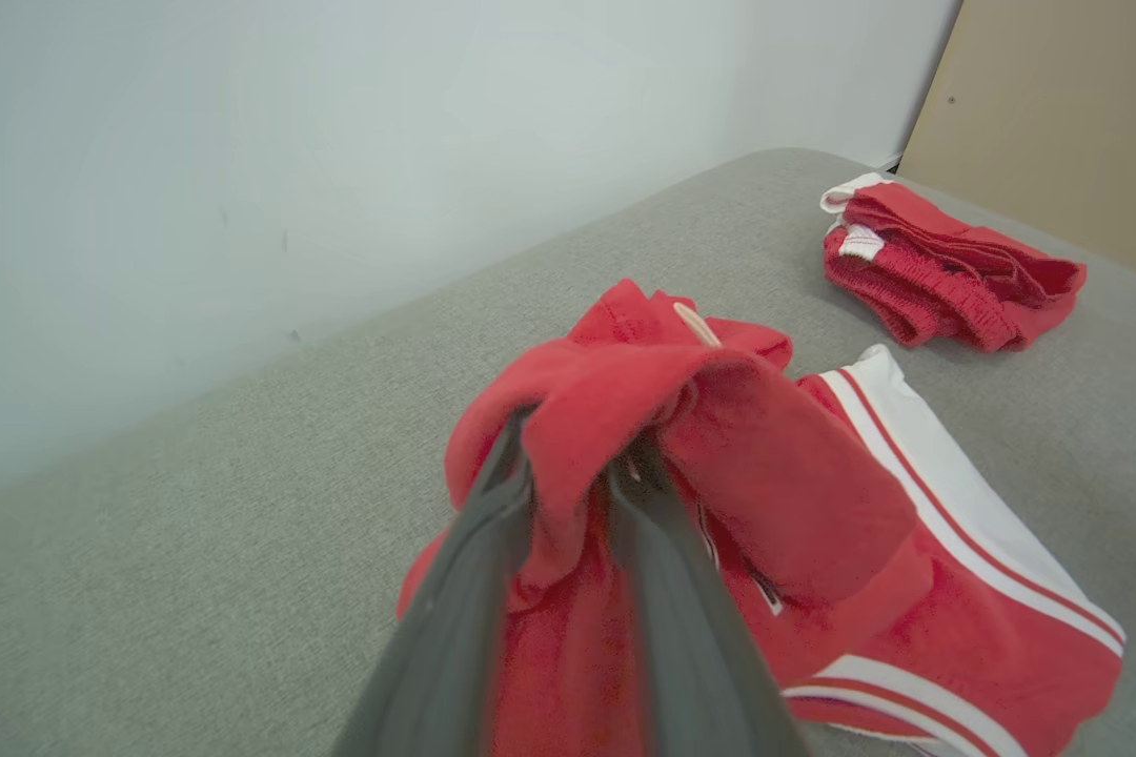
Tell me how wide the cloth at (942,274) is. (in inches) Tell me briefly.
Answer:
From the image, the width of the cloth at (942,274) is estimated at 3.1 inches.
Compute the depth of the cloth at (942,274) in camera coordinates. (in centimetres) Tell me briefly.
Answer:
The range from the camera to the cloth at (942,274) is 29.1 centimetres.
